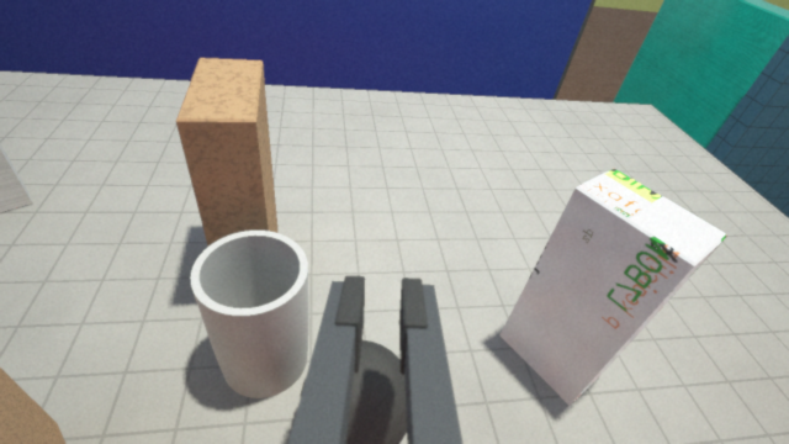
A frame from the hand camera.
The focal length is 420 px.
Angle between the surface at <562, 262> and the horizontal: 90°
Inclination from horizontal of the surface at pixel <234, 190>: 90°
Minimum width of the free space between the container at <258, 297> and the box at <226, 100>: 1.3 cm
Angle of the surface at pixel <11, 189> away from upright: 0°
